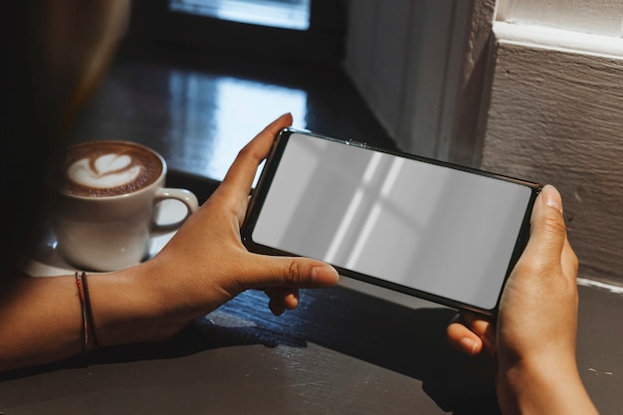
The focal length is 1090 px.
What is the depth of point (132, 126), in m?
0.984
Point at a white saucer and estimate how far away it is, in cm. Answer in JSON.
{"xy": [59, 264], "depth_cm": 76.7}
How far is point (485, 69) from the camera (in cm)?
77.5
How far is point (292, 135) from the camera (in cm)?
75.7
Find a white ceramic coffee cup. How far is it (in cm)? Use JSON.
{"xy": [112, 217], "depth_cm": 73.9}
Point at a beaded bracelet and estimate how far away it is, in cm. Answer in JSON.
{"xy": [86, 312], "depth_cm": 70.5}
